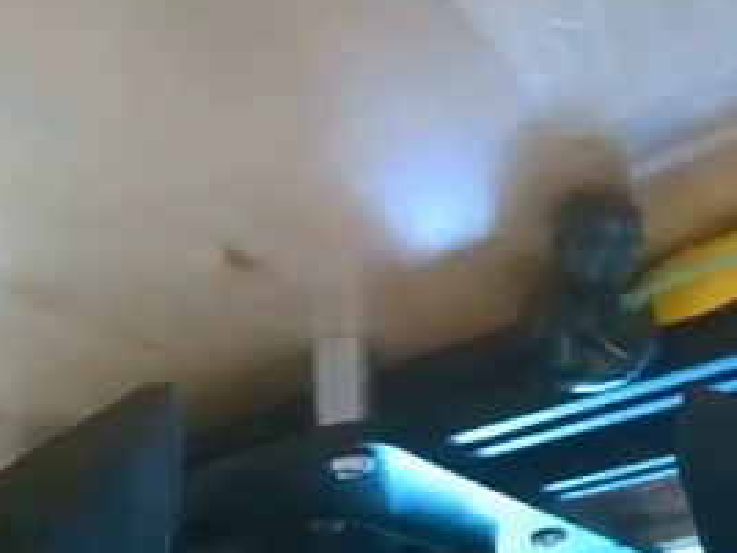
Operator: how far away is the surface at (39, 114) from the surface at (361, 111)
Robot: 4.6cm
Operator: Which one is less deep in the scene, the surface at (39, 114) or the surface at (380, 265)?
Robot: The surface at (39, 114)
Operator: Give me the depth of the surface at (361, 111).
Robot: 13.1cm
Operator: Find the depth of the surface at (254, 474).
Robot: 18.7cm
